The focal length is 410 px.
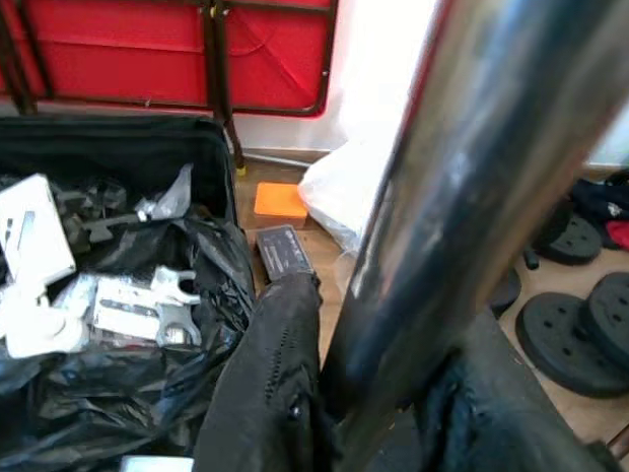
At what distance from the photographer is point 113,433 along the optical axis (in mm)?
485

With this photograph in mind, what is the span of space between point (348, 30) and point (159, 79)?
1.406 ft

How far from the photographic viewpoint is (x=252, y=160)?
1095mm

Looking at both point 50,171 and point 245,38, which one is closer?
point 50,171

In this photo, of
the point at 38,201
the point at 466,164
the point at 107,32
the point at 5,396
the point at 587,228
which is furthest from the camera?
the point at 587,228

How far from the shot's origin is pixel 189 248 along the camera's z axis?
0.60 meters

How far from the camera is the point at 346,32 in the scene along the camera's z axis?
0.92 m

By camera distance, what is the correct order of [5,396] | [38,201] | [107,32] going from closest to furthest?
1. [5,396]
2. [38,201]
3. [107,32]

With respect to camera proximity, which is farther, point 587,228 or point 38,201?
point 587,228

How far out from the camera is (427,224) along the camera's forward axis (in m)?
0.09

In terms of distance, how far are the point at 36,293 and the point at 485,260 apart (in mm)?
679

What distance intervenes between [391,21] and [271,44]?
280 mm

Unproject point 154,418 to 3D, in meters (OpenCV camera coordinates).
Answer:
(-0.194, 0.221, 0.501)

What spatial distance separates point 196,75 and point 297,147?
1.063 feet

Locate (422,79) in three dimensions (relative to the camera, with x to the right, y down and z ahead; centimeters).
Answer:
(2.1, -3.0, 7.8)

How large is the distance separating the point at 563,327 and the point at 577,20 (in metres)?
0.88

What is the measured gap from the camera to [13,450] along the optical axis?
1.533 feet

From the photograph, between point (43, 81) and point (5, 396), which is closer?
point (5, 396)

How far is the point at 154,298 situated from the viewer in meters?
0.63

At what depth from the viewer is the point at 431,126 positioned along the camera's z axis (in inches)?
3.09

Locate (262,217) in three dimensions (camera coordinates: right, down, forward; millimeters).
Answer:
(-119, -41, 946)

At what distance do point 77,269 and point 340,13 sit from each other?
0.73 metres

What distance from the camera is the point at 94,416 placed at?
48.1cm
